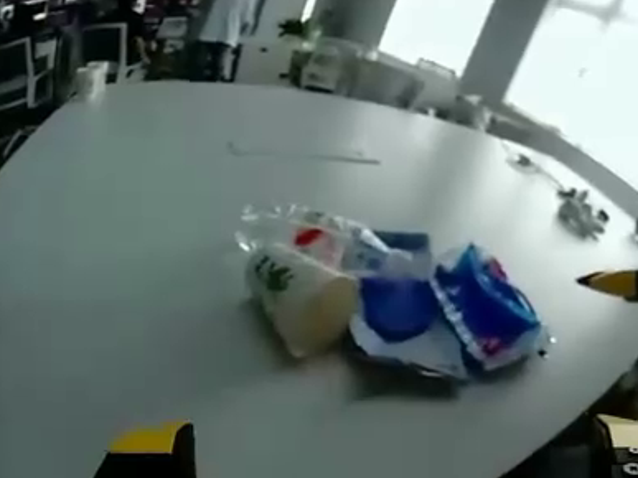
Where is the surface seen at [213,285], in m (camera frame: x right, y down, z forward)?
(-0.101, 0.042, 0.319)

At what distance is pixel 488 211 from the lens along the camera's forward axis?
63.9 cm

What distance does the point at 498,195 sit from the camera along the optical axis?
0.75 m

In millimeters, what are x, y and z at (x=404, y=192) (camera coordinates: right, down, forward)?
(149, -85, 603)

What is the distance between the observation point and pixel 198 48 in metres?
2.39

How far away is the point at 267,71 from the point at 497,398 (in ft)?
10.83

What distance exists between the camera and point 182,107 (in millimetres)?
748

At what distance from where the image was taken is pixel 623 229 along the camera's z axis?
97.5 cm

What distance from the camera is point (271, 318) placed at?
0.906ft

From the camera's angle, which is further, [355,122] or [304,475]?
[355,122]

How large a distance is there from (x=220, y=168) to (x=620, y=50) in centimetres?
280.2

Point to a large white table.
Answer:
(68, 267)

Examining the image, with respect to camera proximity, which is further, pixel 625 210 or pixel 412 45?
pixel 412 45

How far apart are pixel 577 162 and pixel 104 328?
9.028 feet

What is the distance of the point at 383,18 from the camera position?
3.96 metres

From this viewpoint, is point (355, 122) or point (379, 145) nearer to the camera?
point (379, 145)

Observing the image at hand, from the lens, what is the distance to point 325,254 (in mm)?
326

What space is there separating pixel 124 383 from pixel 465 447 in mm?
269
